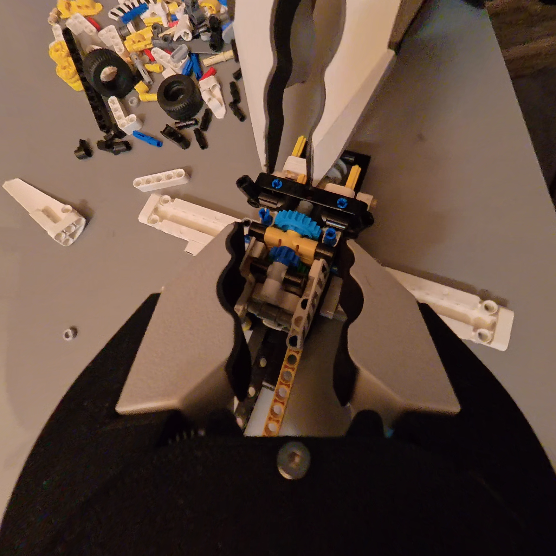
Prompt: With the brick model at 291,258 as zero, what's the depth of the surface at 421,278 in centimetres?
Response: 3.6 centimetres

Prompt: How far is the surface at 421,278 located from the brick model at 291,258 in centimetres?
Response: 8.5 centimetres

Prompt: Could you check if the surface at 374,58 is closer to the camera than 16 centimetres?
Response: Yes

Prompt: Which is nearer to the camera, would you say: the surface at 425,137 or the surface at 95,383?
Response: The surface at 95,383

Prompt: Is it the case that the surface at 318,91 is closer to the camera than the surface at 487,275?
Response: No

